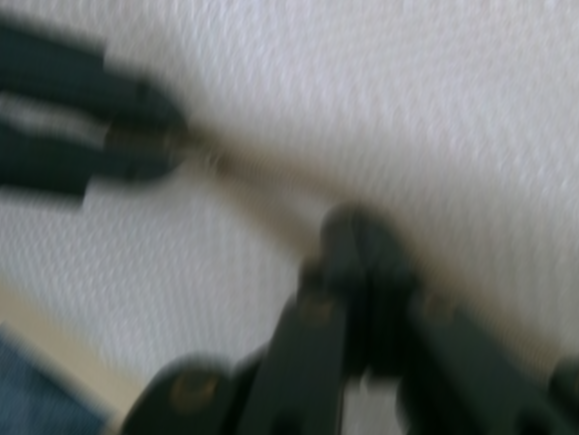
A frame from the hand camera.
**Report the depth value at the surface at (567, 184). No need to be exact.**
89 millimeters

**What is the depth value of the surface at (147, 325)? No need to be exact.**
116 millimeters

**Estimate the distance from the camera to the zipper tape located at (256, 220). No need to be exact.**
102 millimeters

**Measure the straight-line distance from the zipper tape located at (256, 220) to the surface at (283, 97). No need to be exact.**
32 millimeters

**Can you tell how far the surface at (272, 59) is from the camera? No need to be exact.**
99 millimeters

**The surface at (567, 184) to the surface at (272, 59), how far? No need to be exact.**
78 millimeters

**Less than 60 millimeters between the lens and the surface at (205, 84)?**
no

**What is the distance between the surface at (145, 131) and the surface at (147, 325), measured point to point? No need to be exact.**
56 millimeters

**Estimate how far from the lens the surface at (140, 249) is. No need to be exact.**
111 millimeters

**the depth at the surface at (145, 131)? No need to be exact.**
95 millimeters

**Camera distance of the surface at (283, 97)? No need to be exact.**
98 millimeters

